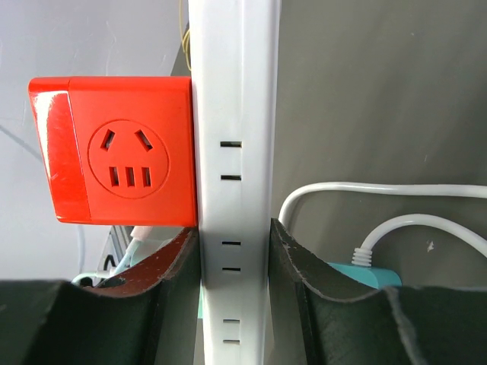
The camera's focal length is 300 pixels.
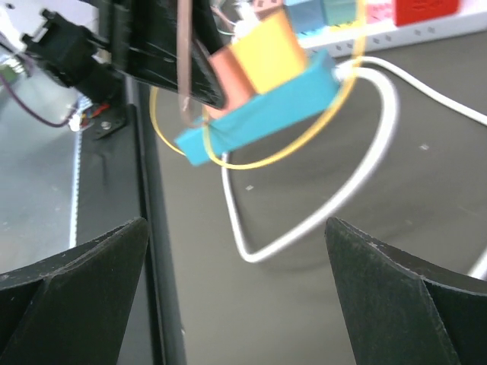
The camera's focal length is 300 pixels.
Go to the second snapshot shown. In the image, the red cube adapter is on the right.
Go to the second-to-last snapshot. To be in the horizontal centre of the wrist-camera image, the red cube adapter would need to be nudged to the right.
